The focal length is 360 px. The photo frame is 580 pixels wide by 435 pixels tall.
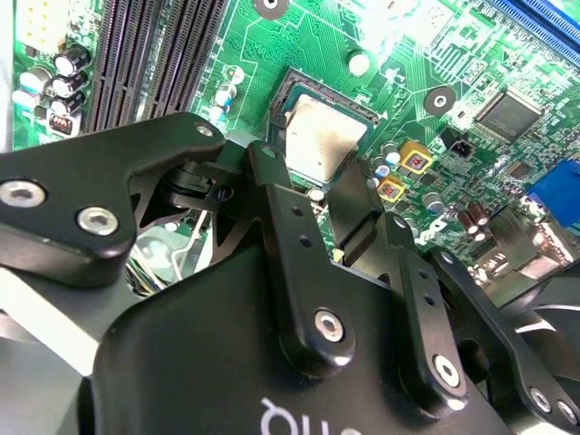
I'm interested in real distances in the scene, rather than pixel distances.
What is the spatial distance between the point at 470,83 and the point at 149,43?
0.403 ft

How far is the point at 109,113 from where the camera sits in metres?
0.146

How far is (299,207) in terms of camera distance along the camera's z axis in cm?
9.5

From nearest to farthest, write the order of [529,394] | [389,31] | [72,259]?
[72,259] → [529,394] → [389,31]

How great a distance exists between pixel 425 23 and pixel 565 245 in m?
0.124

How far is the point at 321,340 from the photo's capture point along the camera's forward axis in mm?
64

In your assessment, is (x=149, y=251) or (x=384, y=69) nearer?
(x=384, y=69)

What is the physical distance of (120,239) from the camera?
2.58 inches

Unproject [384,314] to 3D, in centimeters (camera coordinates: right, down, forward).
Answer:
(2.4, 2.4, 8.9)

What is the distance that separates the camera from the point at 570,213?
148 mm

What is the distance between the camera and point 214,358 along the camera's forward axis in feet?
0.197

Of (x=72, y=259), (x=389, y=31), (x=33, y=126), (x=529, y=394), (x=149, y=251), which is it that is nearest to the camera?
(x=72, y=259)

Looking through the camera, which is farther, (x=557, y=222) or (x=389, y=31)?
(x=557, y=222)

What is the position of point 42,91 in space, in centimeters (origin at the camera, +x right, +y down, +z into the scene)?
(-9.6, -4.9, 13.9)

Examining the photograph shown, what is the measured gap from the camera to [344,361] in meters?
0.065

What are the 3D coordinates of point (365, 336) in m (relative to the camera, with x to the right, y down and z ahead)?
(0.017, 0.027, 0.080)

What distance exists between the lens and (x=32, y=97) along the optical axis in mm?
141

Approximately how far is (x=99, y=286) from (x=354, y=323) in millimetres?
54

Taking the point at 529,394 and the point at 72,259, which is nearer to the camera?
the point at 72,259

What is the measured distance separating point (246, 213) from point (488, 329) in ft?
0.251

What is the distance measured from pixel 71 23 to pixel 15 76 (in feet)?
0.119

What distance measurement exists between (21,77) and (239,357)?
14.1 centimetres

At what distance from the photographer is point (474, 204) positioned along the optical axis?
0.175m
